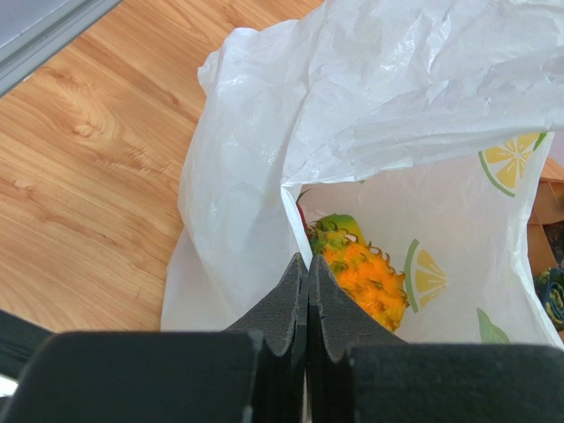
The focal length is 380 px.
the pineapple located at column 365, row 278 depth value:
287 millimeters
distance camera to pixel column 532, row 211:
613 millimeters
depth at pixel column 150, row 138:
408 millimeters
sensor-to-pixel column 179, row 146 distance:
418 millimeters
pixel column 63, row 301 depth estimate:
321 millimeters
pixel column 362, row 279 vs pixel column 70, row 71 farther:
pixel column 70, row 71
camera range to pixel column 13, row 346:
300 millimeters
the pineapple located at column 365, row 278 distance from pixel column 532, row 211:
489 millimeters
